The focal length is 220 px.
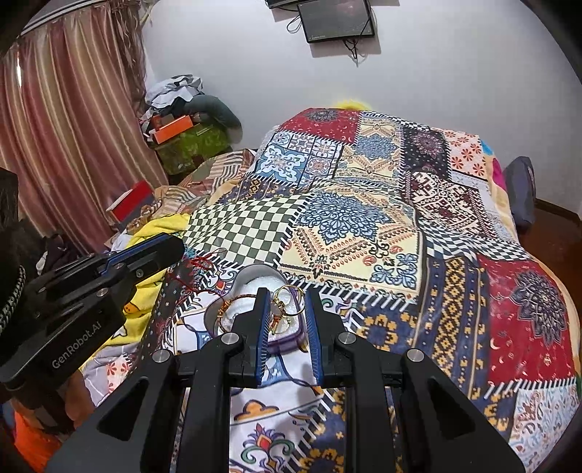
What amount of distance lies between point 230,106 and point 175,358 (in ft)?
6.011

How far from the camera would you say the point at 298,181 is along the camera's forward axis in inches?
21.61

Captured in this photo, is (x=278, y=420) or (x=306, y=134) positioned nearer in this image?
(x=278, y=420)

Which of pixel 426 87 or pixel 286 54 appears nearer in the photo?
pixel 426 87

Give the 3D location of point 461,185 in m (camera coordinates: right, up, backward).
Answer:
(0.454, 0.142, -0.431)

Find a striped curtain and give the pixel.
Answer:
(66,127)

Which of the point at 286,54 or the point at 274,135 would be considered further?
the point at 286,54

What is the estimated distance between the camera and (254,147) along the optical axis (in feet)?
5.635

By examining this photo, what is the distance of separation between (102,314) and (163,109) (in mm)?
1711

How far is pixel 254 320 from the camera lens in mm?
89

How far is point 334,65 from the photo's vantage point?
1.011 m

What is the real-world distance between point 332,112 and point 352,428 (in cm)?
78.3

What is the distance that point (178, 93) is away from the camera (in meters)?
1.213

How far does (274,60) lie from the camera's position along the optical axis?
1113 millimetres

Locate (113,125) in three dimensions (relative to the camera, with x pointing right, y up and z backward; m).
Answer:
(-1.353, 0.913, -1.221)

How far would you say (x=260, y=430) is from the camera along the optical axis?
148 millimetres

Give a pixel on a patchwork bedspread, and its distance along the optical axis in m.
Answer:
[364, 226], 0.273 m

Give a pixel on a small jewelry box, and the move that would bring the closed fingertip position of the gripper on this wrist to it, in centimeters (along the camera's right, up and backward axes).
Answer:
[256, 276], offset (-3.3, -0.5, -12.6)

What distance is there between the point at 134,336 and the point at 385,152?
78.2cm

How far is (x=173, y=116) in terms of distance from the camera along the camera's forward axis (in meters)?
1.267
